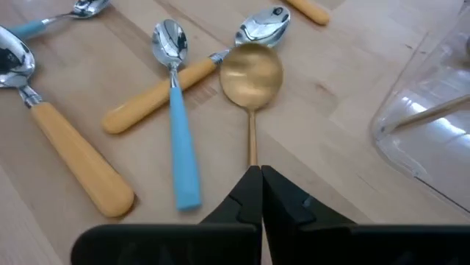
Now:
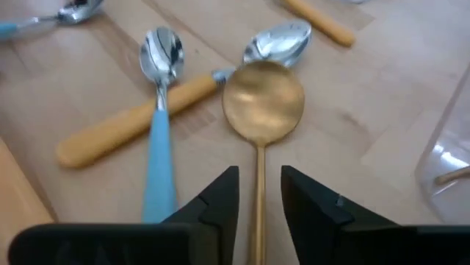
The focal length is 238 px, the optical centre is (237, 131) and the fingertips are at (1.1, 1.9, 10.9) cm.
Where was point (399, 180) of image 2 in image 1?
[355, 132]
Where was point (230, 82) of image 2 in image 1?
[225, 62]
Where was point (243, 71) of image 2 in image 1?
[235, 52]
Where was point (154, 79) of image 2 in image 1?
[166, 63]
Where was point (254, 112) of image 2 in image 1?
[245, 86]
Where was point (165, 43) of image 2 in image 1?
[172, 34]
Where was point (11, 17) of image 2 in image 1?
[36, 15]
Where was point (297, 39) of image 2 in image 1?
[278, 24]
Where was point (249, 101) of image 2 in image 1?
[241, 78]
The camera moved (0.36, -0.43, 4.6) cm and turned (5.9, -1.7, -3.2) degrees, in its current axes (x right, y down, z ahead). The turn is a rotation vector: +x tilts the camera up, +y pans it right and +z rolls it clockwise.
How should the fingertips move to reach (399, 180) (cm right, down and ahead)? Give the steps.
Same point in image 1: (355, 132)
Lens distortion: small
Corrected for the turn = (355, 132) rotated by (-5.9, 1.7, 3.2) degrees = (364, 164)
Parallax in x = 364 - 399 = -35 px
Pixels from centre = 364 - 237 = 127 px
Depth = (focal length * move right - pixels from centre * move ahead) / parallax = (238 * 0.36 - 127 * 4.6) / (-35) = (85.68 - 584.2) / (-35) = -498.52 / (-35) = 14.2 cm
Right of the camera = (x - centre x) * depth / focal length = (399 - 237) * 14.2 / 238 = 9.7 cm
Down from the camera = (y - centre y) * depth / focal length = (180 - 131) * 14.2 / 238 = 2.9 cm
From the fingertips = (right, down, depth) - fingertips = (9.7, 2.9, 14.2) - (1.1, 1.9, 10.9) = (8.6, 1.0, 3.3) cm
Between the fingers? no
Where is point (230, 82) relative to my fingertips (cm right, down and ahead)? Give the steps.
Same point in image 1: (225, 62)
Lens distortion: small
Corrected for the turn = (225, 62) rotated by (-5.9, 1.7, 3.2) degrees = (235, 88)
Parallax in y = 88 - 82 = 6 px, too small to triangulate
Estimated depth ≈ 15.0 cm
Right of the camera = (x - centre x) * depth / focal length = (230 - 237) * 15.0 / 238 = -0.4 cm
Down from the camera = (y - centre y) * depth / focal length = (82 - 131) * 15.0 / 238 = -3.1 cm
From the fingertips = (right, down, depth) - fingertips = (-0.4, -3.1, 15.0) - (1.1, 1.9, 10.9) = (-1.5, -5.0, 4.1) cm
Between the fingers? no
